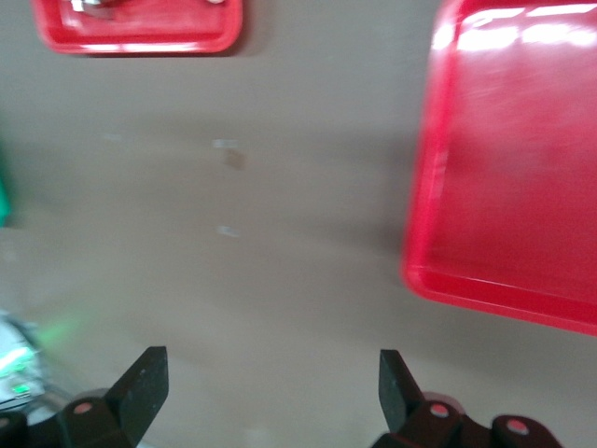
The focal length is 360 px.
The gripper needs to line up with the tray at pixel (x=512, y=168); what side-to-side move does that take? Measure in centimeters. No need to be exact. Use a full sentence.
Measured sideways from the fingers, the position of the tray at pixel (x=512, y=168) is 23 cm right.
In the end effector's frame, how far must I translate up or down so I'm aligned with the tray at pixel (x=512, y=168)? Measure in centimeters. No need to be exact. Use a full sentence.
The TCP, moving up or down in the gripper frame to center on the tray at pixel (x=512, y=168), needs to go 9 cm up.
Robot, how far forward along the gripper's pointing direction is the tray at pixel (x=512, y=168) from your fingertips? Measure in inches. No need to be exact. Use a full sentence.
Along where the gripper points, the separation between its tips and the tray at pixel (x=512, y=168) is 9 in.
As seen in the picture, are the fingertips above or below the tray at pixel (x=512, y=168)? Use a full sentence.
The fingertips appear below the tray at pixel (x=512, y=168) in the picture.
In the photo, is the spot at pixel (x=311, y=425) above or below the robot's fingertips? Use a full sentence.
In the photo, the spot at pixel (x=311, y=425) is below the robot's fingertips.
